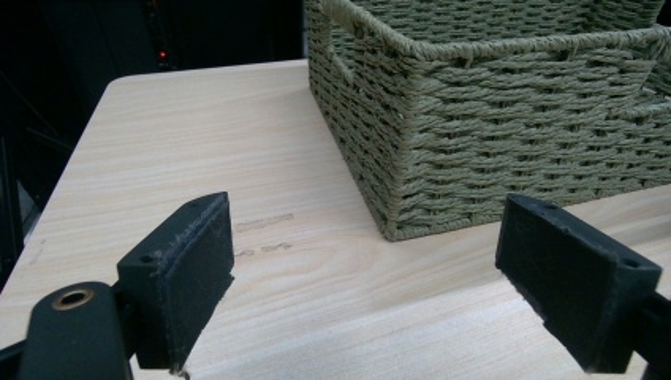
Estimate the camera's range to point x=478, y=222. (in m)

Point x=478, y=222 sits about 0.241 meters away.

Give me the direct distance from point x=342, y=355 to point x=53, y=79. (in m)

Around 1.219 meters.

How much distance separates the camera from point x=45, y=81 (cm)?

It's about 97.7 centimeters away.

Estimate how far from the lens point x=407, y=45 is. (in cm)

16.8 centimeters from the camera.

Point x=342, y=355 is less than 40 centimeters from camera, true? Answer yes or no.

yes

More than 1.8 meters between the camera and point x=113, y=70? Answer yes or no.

no

